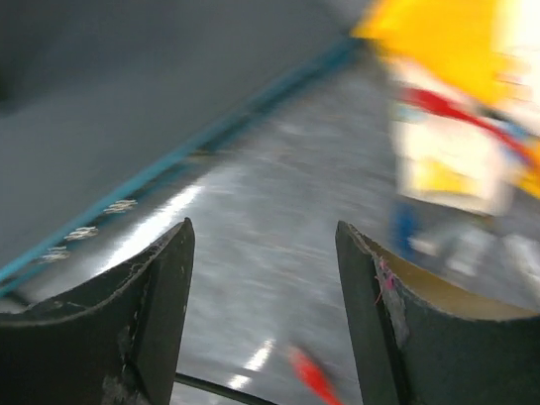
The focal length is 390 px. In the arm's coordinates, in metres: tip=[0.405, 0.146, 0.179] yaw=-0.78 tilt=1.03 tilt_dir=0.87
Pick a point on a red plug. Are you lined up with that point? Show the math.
Red plug: pixel (308, 371)
Going straight down, the gripper lands at: (294, 238)
Offset right in the image ~ 0.009 m
Offset up in the image ~ -0.102 m
Image right, in the arm's axes = (cos(yaw), sin(yaw)) = (cos(-0.78), sin(-0.78)) = (0.711, -0.703)
Image up, in the arm's axes = (-sin(yaw), cos(yaw)) = (0.703, 0.711)
Move = offset right * image right + offset up * image up = 0.009 * (0.711, -0.703) + (-0.102) * (0.703, 0.711) = (-0.065, -0.079) m
New position = tip + move = (0.405, 0.146) + (-0.065, -0.079) = (0.340, 0.067) m
Length of the move = sqrt((-0.065)**2 + (-0.079)**2) = 0.102 m
Lined up (within 0.02 m)? 0.102 >= 0.02, so no
